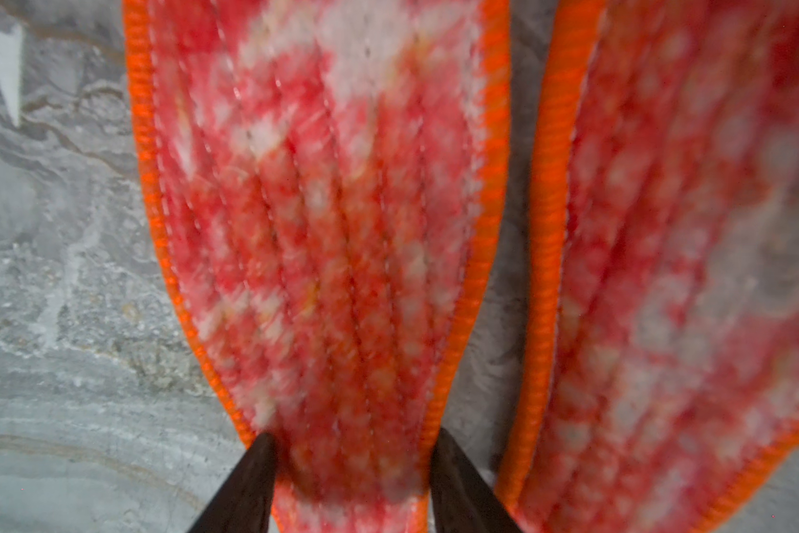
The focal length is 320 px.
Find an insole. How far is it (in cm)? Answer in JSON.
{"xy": [321, 100], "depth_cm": 6.2}
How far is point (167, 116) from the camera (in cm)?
6.7
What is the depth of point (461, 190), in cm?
6.5
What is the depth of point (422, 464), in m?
0.088
